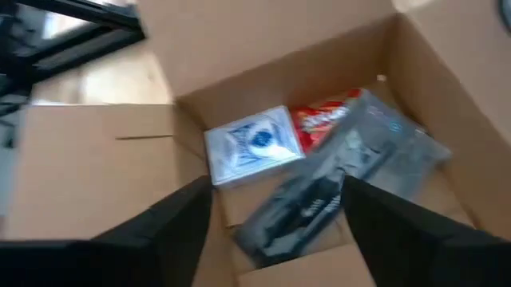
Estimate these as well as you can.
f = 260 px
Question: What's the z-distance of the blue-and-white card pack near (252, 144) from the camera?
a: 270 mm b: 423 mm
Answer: a

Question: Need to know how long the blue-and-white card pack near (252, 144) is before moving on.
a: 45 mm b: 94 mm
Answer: b

